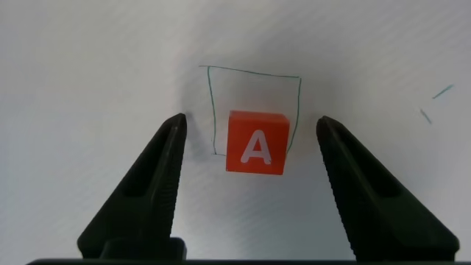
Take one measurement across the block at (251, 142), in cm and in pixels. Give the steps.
Actual size ~ 2.9 cm
Edges: (227, 140), (286, 145)
Apparent size = sqrt((286 - 227)**2 + (145 - 140)**2) = 59 px
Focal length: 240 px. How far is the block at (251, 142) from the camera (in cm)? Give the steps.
Depth = focal length * actual size / apparent size = 240 * 2.9 / 59 = 11.8 cm
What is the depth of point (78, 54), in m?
0.124
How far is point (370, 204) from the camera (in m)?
0.075
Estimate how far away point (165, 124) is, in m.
0.110
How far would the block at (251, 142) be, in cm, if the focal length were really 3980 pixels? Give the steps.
Depth = focal length * actual size / apparent size = 3980 * 2.9 / 59 = 195.6 cm
